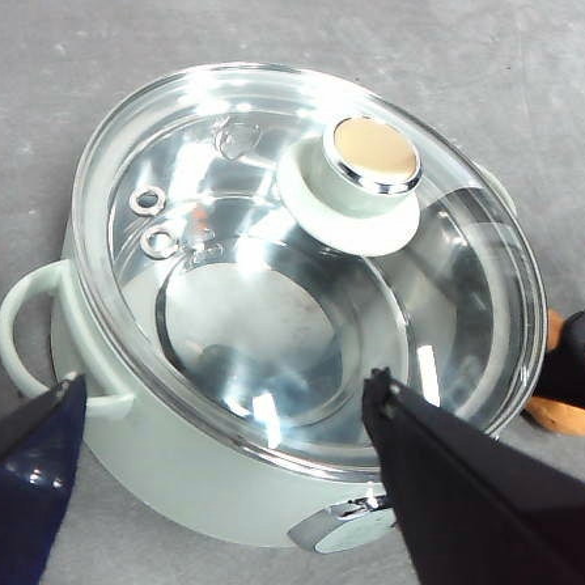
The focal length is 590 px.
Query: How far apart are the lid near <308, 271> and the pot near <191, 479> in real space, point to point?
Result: Approximately 20 cm
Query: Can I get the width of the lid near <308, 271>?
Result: Approximately 23 cm
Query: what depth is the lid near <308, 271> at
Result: Approximately 42 cm
